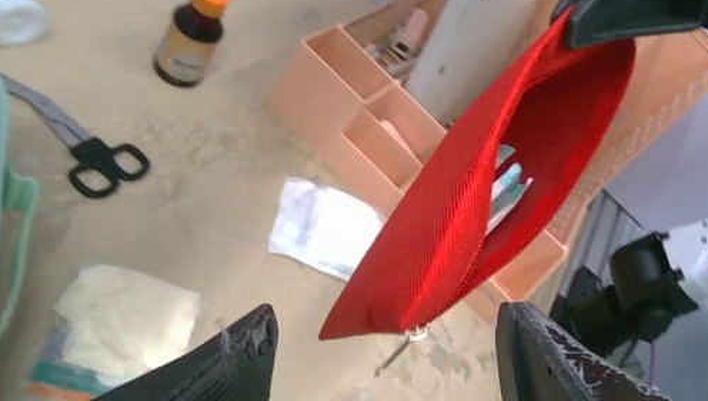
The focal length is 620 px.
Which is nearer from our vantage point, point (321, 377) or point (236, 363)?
point (236, 363)

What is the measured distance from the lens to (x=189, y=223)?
0.51 m

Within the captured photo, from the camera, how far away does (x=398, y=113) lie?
2.042 ft

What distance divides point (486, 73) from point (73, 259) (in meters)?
0.51

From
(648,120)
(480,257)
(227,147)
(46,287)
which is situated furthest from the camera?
(648,120)

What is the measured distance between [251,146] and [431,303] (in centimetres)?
42.7

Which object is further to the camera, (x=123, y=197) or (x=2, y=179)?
(x=123, y=197)

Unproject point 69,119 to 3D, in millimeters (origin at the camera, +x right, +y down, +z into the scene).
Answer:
(-221, -63, 511)

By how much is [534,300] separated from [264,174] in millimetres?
320

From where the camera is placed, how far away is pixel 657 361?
0.71 m

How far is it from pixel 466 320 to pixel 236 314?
0.24m

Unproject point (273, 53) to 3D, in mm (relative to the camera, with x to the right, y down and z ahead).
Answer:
(-86, -161, 693)

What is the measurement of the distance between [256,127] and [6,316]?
12.11 inches

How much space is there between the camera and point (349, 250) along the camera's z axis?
0.57 meters

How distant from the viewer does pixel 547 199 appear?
0.837ft

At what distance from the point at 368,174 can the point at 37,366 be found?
32.2 centimetres

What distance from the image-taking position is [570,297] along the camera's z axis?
27.46 inches

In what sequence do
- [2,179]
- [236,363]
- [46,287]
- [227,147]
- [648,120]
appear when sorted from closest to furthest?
1. [236,363]
2. [2,179]
3. [46,287]
4. [227,147]
5. [648,120]

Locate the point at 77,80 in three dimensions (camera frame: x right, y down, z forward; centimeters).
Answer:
(-22.7, -9.9, 54.1)

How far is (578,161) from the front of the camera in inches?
10.27

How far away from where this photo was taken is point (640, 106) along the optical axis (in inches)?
29.15

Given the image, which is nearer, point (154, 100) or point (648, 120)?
point (154, 100)

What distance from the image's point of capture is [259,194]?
0.57m
